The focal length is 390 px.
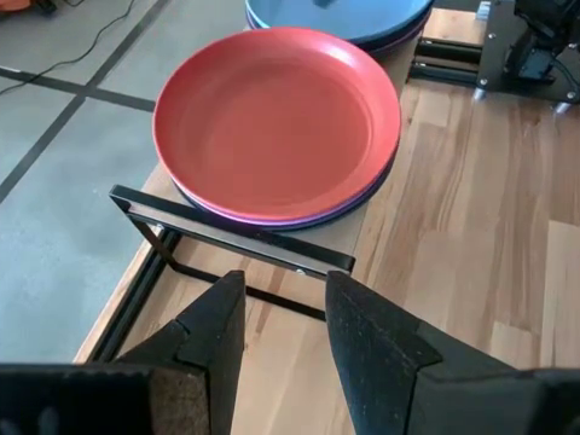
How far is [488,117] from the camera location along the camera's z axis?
57.4 cm

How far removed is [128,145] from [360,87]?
5.315 ft

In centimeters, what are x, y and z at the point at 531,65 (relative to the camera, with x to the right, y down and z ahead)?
(32.5, -20.6, 55.9)

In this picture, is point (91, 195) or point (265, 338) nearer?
point (265, 338)

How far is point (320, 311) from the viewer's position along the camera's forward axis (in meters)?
0.434

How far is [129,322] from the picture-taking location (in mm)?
427

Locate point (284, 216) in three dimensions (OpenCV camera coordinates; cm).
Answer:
(-0.5, 0.0, 28.4)

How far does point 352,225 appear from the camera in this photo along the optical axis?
1.049ft

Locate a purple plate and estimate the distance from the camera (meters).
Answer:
(289, 224), 0.285 meters

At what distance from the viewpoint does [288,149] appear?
1.097ft

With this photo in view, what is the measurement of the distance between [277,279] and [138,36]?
222.2 centimetres

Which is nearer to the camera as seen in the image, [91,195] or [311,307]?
[311,307]

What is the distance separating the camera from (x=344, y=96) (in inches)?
13.65

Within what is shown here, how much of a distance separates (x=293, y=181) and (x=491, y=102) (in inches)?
16.52

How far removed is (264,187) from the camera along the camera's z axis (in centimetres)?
31.4

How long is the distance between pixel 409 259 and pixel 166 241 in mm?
289

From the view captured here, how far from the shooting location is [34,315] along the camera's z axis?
132.0 cm
